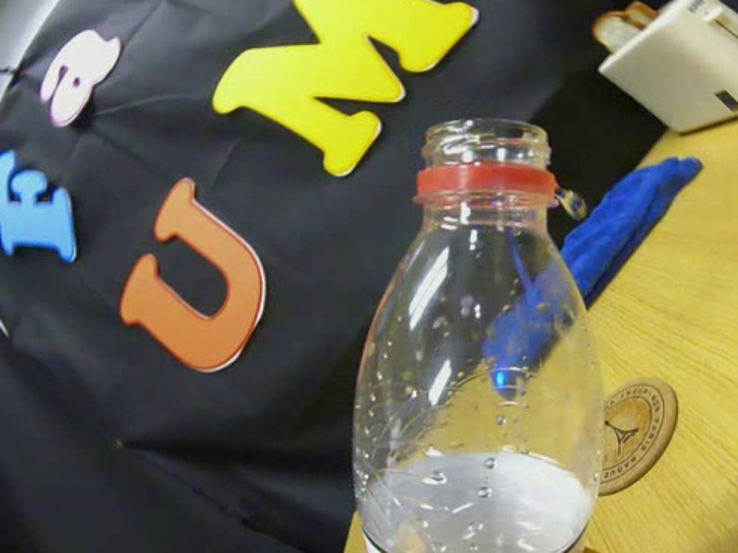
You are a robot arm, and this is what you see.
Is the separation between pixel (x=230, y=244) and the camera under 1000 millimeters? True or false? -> True
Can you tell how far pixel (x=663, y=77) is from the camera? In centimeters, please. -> 40.4 centimeters
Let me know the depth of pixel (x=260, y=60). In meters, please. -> 0.692 meters
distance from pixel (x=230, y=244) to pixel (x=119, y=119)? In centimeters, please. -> 38.4 centimeters
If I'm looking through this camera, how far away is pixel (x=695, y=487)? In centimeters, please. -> 17.8 centimeters
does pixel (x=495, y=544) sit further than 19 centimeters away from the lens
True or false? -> False
